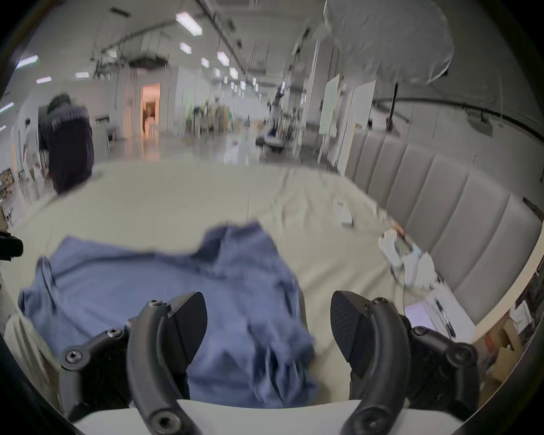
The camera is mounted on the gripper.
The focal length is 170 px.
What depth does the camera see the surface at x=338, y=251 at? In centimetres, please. 41.3 cm
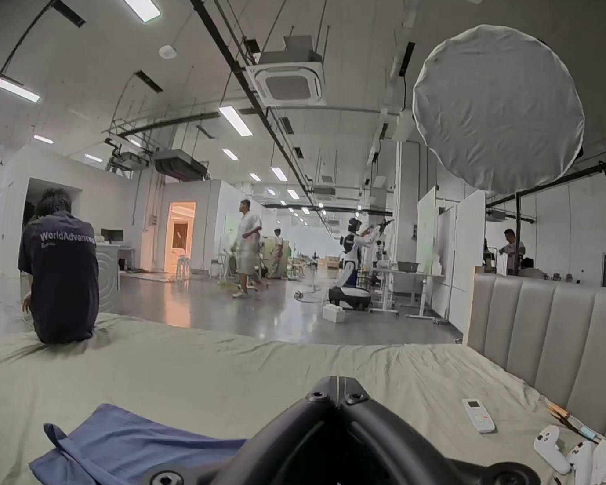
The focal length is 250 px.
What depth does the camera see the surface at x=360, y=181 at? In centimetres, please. 765.1 cm
